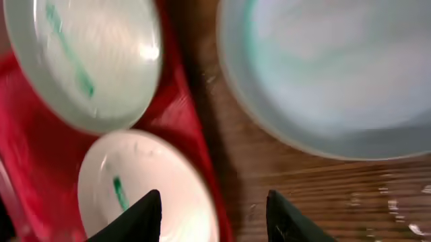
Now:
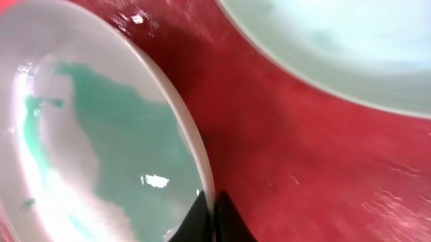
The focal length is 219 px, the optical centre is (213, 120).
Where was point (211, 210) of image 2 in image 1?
on the gripper
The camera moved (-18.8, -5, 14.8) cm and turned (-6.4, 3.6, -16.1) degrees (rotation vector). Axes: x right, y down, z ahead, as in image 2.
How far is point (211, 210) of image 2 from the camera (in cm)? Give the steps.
Match in image 1: it moves with the camera, so can't triangulate
Depth ≈ 7.9 cm
